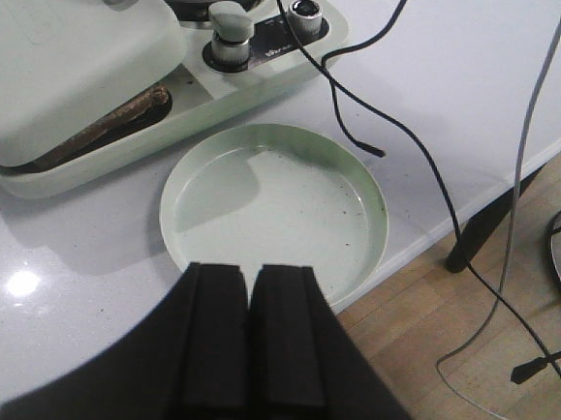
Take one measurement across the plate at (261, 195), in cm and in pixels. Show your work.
True size ≈ 18.5 cm
Edge pixels: (164, 187), (387, 229)
Apparent size = √((387 − 164)² + (229 − 187)²) = 227 px
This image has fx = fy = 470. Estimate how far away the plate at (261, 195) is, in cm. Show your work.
Depth = focal length × true size ÷ apparent size = 470 × 18.5 ÷ 227 = 38.3 cm
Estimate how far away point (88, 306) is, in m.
0.35
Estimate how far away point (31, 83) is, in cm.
32.4
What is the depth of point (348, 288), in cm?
35.9
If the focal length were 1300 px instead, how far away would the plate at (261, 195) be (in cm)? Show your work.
Depth = focal length × true size ÷ apparent size = 1300 × 18.5 ÷ 227 = 105.9 cm
